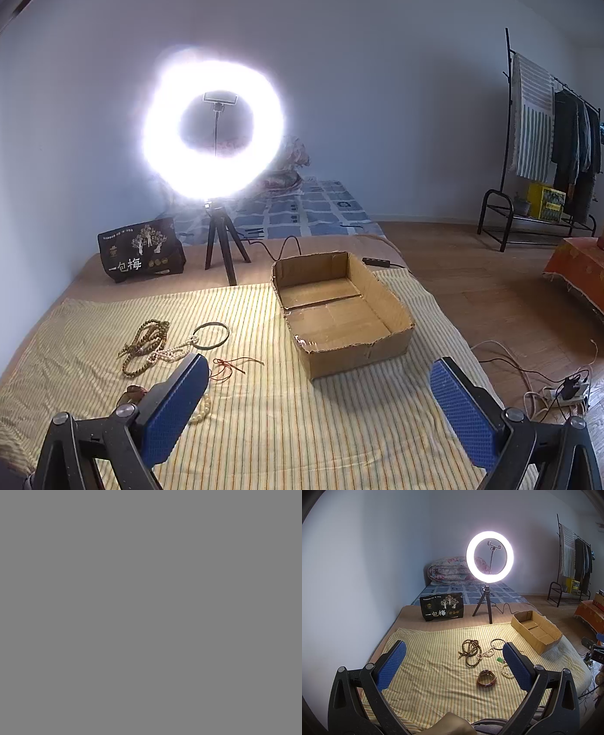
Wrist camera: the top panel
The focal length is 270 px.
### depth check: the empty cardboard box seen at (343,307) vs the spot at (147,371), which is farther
The empty cardboard box seen at (343,307) is more distant.

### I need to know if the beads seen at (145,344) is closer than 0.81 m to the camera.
Yes

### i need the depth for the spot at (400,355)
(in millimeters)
I'd say 367 mm.

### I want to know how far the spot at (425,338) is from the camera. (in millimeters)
About 403 mm.

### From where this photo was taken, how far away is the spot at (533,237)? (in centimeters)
It's about 174 cm away.

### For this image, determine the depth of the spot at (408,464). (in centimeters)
Estimated at 21 cm.

